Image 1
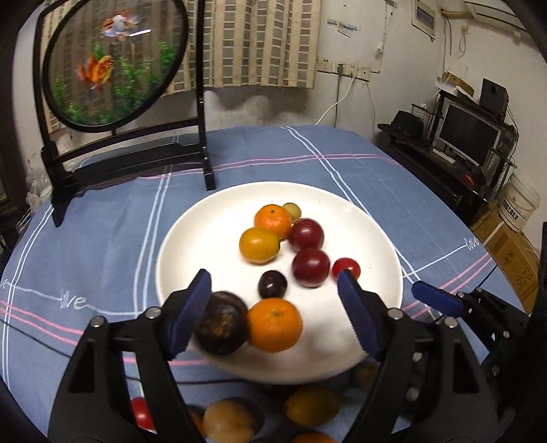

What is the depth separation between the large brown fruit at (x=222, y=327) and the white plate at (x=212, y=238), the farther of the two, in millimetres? By about 118 mm.
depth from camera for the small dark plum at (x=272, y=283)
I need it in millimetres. It's 177 mm away.
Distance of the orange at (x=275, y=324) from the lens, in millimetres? Its depth is about 136 mm.
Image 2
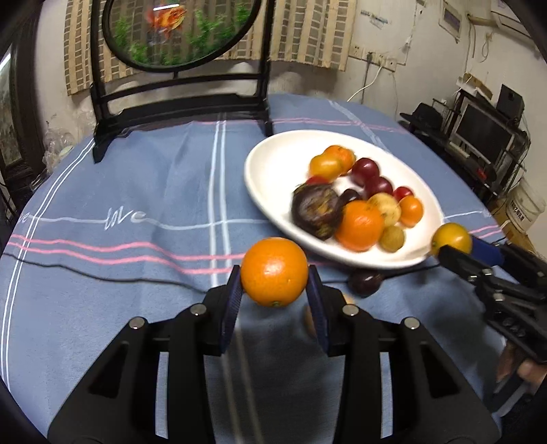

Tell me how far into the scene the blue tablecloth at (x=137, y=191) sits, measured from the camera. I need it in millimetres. Close to 222 mm.
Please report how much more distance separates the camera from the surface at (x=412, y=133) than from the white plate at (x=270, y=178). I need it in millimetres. That's about 754 mm.
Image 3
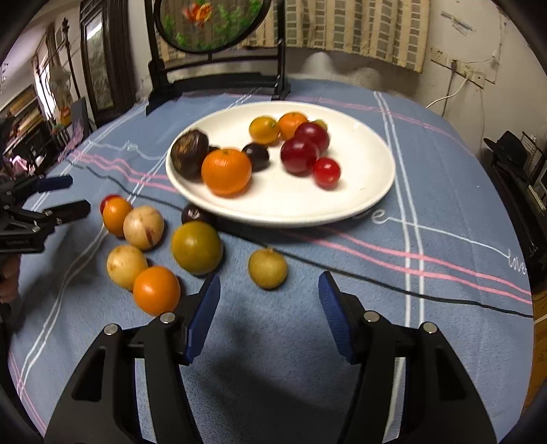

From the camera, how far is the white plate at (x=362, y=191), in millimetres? 191 mm from the camera.
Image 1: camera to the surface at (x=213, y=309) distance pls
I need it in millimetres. I'd estimate 128 mm.
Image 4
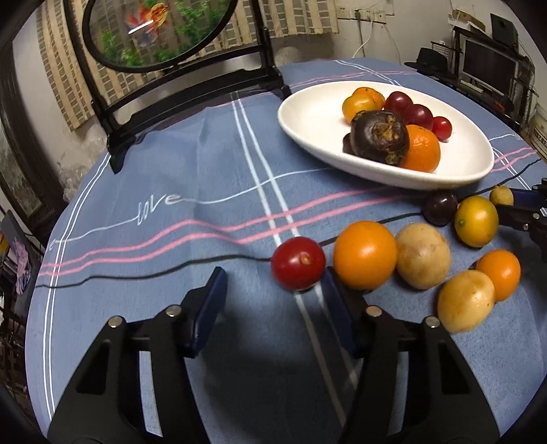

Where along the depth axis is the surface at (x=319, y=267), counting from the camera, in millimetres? Depth: 105 mm.
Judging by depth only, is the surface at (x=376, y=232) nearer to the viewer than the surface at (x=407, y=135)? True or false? True.
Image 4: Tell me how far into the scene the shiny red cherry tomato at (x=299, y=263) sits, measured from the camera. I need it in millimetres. That's 102 mm.
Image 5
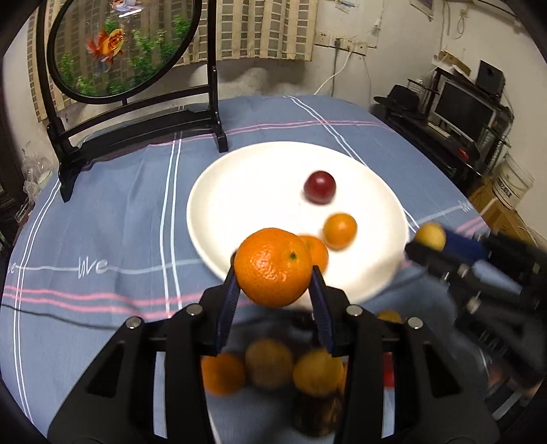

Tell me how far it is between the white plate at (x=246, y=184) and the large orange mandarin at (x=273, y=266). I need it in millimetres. The distance is about 191 mm.
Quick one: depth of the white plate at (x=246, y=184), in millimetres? It's roughly 274 mm from the lens.
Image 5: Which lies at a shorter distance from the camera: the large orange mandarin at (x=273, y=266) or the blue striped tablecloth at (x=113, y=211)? It's the large orange mandarin.
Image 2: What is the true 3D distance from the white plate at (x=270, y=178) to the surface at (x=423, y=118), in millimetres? My estimate is 1166 mm.
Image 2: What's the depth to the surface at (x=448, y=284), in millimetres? Somewhere near 166 mm.
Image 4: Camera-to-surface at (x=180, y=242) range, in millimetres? The surface at (x=180, y=242) sits about 145 mm away.
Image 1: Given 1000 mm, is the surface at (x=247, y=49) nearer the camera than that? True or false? True.
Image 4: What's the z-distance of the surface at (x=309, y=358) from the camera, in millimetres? Roughly 92 mm.
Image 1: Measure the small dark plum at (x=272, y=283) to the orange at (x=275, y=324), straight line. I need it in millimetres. Looks like 45 mm.
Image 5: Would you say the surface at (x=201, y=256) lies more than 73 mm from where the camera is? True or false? True.
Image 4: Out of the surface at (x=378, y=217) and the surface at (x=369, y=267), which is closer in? the surface at (x=369, y=267)
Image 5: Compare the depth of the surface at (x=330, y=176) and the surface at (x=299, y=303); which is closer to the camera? That's the surface at (x=299, y=303).
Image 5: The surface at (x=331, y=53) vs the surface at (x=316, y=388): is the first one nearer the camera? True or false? False.
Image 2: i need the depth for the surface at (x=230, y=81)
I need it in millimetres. I'd estimate 851 mm.
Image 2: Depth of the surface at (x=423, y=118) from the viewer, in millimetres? It's 858 mm away.
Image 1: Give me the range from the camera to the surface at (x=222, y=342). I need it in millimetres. Its depth is about 122 mm.
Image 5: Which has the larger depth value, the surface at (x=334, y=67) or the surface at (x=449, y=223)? The more distant is the surface at (x=334, y=67).
